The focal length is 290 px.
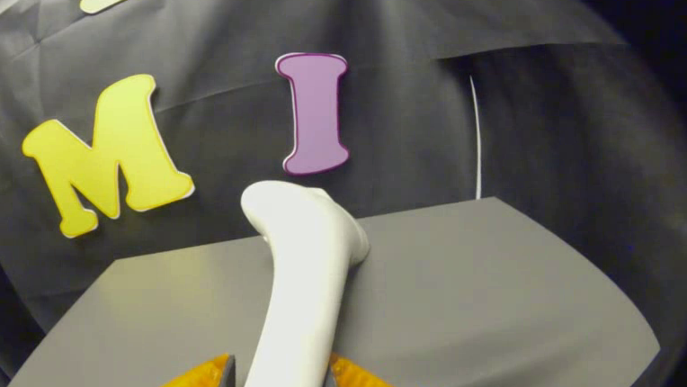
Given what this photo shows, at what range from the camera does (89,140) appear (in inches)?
15.94

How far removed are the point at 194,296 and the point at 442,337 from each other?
191 mm

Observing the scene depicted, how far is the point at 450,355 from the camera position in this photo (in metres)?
0.120

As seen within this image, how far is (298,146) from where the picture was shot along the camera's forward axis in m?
0.560

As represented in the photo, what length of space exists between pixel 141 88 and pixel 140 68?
5.3 centimetres

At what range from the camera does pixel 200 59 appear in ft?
1.470

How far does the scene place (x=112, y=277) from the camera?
0.240 metres

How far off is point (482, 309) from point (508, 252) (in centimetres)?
8.4

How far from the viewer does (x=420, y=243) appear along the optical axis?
0.249 meters

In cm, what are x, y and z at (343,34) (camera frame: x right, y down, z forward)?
(2.2, -36.9, 49.7)

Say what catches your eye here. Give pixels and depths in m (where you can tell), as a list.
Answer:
- white garment steamer (294, 310)
- grey table (487, 302): 0.157 m
- black cloth wall (397, 22)

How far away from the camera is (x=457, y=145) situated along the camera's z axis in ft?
1.795

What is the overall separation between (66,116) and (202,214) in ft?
1.345

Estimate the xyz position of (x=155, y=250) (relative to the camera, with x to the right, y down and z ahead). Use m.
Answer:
(-0.398, 0.128, 0.511)

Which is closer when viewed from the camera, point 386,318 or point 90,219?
point 386,318

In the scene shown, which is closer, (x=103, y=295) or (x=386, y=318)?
(x=386, y=318)

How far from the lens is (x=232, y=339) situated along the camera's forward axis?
149 mm

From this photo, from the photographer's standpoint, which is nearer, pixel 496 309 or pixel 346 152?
pixel 496 309
